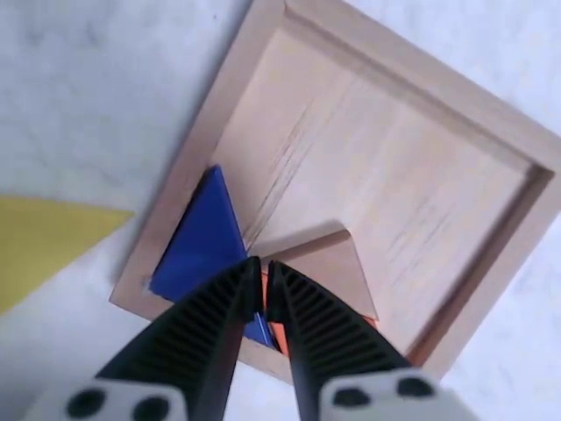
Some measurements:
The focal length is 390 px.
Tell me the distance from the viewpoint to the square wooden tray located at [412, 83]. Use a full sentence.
The depth of the square wooden tray located at [412, 83] is 13.1 centimeters.

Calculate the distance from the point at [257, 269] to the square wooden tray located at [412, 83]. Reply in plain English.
Straight-line distance, the point at [257, 269] to the square wooden tray located at [412, 83]: 7.9 centimeters.

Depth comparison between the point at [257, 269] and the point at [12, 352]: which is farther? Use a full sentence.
Between the point at [257, 269] and the point at [12, 352], the one lying at greater depth is the point at [12, 352].

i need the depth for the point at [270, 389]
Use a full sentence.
Looking through the camera, the point at [270, 389] is about 16.0 centimeters away.

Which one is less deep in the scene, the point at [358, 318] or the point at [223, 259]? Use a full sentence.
In the comparison between the point at [358, 318] and the point at [223, 259], the closer to the camera is the point at [358, 318].

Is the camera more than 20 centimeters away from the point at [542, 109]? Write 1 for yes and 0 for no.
0

